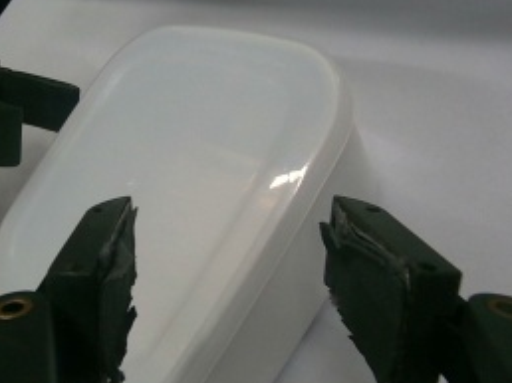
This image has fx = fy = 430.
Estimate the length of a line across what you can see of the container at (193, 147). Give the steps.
Actual span ≈ 12.3 cm
Edge pixels: (53, 141), (314, 315)
Span in pixels = √((314 - 53)² + (315 - 141)²) = 314 px
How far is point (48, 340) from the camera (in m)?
0.06
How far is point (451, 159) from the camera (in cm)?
15.2
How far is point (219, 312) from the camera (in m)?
0.11
